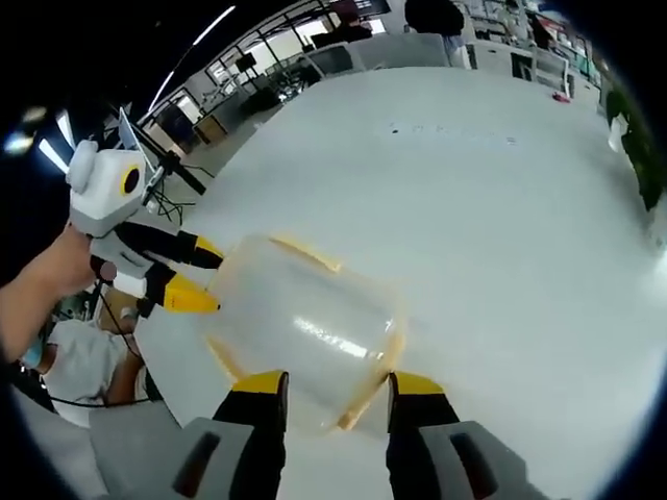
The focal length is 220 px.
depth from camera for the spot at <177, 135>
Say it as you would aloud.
three hundred forty-nine centimetres
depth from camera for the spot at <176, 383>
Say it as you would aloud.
twenty-five centimetres
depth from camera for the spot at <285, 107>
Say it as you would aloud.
sixty-three centimetres
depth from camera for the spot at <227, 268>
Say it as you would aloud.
twenty centimetres
